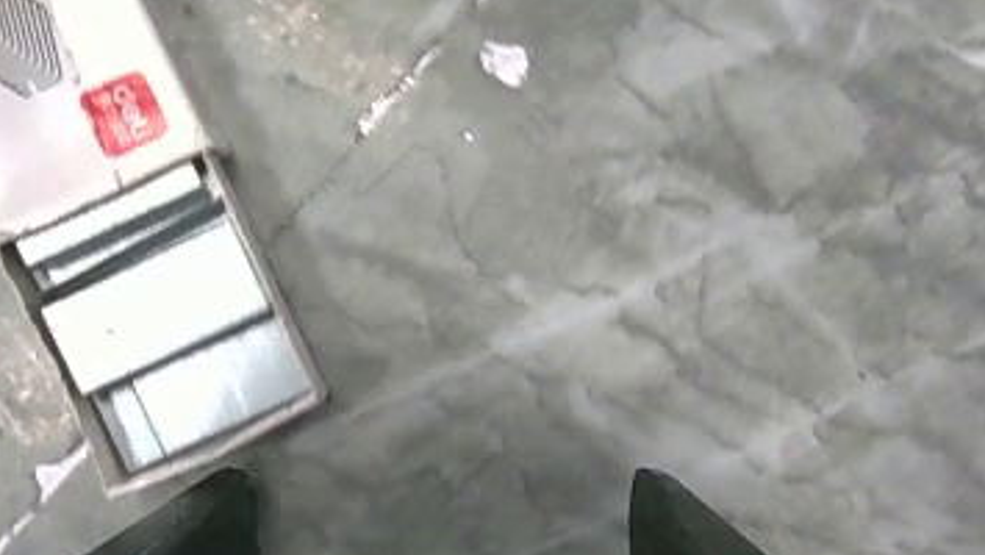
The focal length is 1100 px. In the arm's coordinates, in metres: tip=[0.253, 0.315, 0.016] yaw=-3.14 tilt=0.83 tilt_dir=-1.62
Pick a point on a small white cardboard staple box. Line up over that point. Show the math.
Small white cardboard staple box: at (4, 1)
Spot straight below the gripper: (438, 492)
Gap right in the image ≈ -0.052 m
Gap up in the image ≈ 0.062 m
Image right, in the arm's axes = (cos(yaw), sin(yaw)) = (cos(-3.14), sin(-3.14)) = (-1.000, -0.002)
Image up, in the arm's axes = (-sin(yaw), cos(yaw)) = (0.002, -1.000)
Move = gap right × image right + gap up × image up = -0.052 × (-1.000, -0.002) + 0.062 × (0.002, -1.000) = (0.052, -0.062) m
New position = tip + move = (0.253, 0.315) + (0.052, -0.062) = (0.305, 0.253) m
Distance to move = √(0.052² + (-0.062)²) = 0.081 m
Lined up before the move (within 0.02 m)? 0.081 ≥ 0.02, so no
